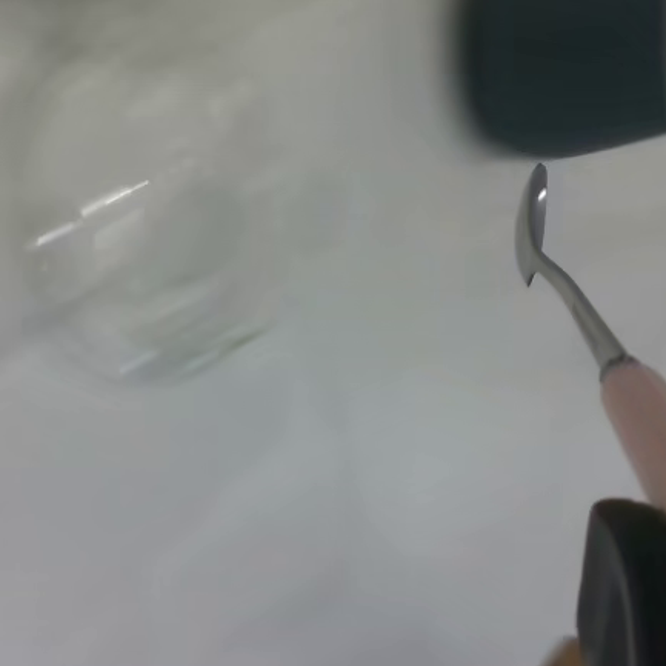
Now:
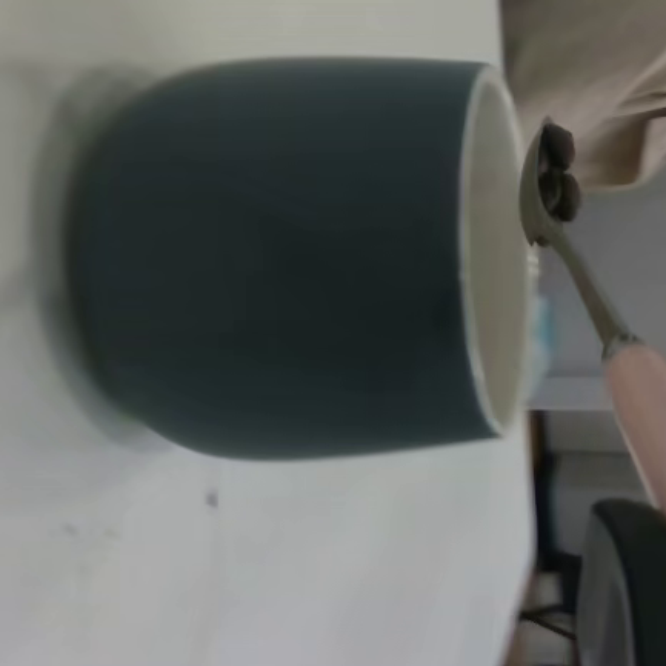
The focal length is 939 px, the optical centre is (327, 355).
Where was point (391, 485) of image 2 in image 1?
[623, 298]
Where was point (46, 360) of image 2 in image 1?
[443, 79]
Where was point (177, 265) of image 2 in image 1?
[525, 11]
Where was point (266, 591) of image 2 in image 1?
[539, 299]
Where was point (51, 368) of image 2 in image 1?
[445, 85]
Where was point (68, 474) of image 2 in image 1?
[448, 147]
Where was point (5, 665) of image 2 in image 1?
[419, 228]
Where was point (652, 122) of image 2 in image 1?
out of view
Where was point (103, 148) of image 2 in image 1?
out of view
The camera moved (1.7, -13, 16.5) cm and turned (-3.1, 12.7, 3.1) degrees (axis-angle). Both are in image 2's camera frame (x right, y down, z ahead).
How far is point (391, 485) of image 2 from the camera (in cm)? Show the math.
Match in image 1: (623, 298)
Lens distortion: small
Without the rotation = (623, 298) rotated by (3.1, -12.7, -3.1) degrees = (402, 240)
Parallax in y = 240 - 485 = -245 px
Pixels from centre = 240 - 355 = -115 px
Depth = (focal length * move down - pixels from centre * move ahead) / parallax = (939 * (-13) - (-115) * 16.5) / (-245) = (-12207 - (-1897.5)) / (-245) = -10309.5 / (-245) = 42.1 cm
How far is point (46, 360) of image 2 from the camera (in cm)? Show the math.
Match in image 1: (443, 79)
Lens distortion: small
Without the rotation = (443, 79) rotated by (3.1, -12.7, -3.1) degrees = (217, 23)
Parallax in y = 23 - 360 = -337 px
Pixels from centre = 23 - 355 = -332 px
Depth = (focal length * move down - pixels from centre * move ahead) / parallax = (939 * (-13) - (-332) * 16.5) / (-337) = (-12207 - (-5478)) / (-337) = -6729 / (-337) = 20.0 cm
